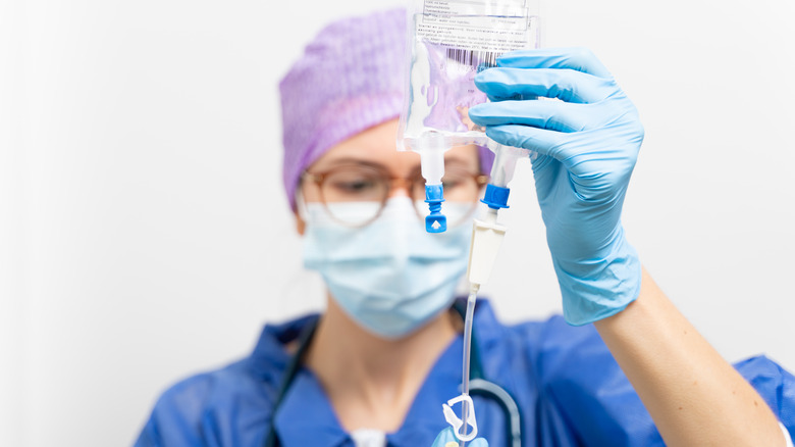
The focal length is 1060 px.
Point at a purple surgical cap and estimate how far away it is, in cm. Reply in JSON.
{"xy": [342, 89], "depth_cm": 80.1}
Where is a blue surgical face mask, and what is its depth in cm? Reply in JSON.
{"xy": [385, 264], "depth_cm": 77.3}
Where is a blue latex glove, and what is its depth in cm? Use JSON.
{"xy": [573, 167], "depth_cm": 60.7}
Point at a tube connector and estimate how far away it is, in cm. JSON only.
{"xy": [484, 247], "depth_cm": 60.8}
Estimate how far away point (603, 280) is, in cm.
63.8
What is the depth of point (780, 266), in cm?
87.9
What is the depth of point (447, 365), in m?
0.837
